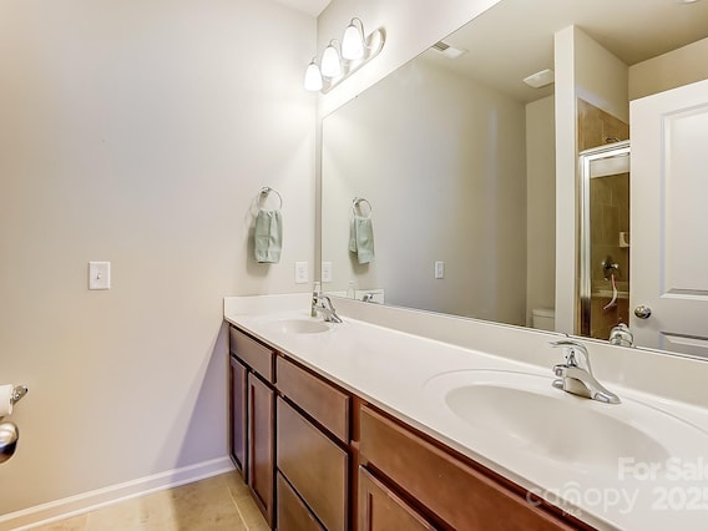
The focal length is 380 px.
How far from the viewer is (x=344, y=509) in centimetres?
99

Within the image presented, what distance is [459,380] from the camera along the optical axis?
102 cm

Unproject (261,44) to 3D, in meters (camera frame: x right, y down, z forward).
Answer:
(-0.53, -1.25, 2.12)

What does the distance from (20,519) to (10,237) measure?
3.91ft

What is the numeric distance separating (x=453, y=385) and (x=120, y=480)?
5.71 feet

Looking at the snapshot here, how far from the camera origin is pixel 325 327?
187 centimetres

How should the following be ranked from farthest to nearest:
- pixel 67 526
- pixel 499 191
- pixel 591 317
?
pixel 67 526 → pixel 499 191 → pixel 591 317

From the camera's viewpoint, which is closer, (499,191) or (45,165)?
(499,191)

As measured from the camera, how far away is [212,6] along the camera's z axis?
1.97 metres

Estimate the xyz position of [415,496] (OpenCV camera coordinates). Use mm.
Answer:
(124, 467, 764)

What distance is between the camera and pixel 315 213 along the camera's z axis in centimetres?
233

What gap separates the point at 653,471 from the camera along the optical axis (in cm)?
61

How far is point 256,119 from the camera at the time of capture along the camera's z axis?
82.9 inches

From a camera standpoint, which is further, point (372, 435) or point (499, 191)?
point (499, 191)

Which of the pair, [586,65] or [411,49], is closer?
[586,65]

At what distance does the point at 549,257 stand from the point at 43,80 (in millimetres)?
2125

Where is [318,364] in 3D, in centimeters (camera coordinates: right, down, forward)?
(-11, 30, 114)

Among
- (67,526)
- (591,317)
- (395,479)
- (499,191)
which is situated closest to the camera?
(395,479)

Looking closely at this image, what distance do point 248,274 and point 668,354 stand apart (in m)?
1.80

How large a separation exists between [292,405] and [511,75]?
4.45ft

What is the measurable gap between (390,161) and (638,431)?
1440 millimetres

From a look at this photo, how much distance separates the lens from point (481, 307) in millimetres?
1339

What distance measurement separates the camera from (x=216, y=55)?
199 cm
